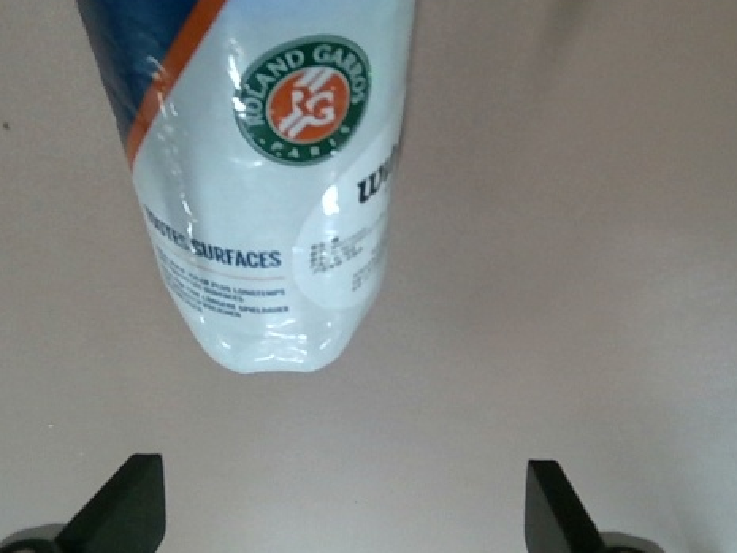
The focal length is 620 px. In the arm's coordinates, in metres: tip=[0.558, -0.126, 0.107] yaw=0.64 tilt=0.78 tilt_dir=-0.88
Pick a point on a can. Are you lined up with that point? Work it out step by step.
Can: pixel (255, 113)
Going straight down, the gripper lands at: (343, 334)
Gap right in the image: about -0.010 m
Gap up in the image: about 0.094 m
Image right, in the arm's axes = (cos(yaw), sin(yaw)) = (cos(0.64), sin(0.64)) = (0.802, 0.597)
Image up, in the arm's axes = (-sin(yaw), cos(yaw)) = (-0.597, 0.802)
Move = gap right * image right + gap up * image up = -0.010 * (0.802, 0.597) + 0.094 * (-0.597, 0.802) = (-0.064, 0.069) m
Goal = tip + move = (0.558, -0.126) + (-0.064, 0.069) = (0.494, -0.057) m
Length of the move = sqrt((-0.064)^2 + 0.069^2) = 0.094 m
Lined up (within 0.02 m)? 0.094 >= 0.02, so no
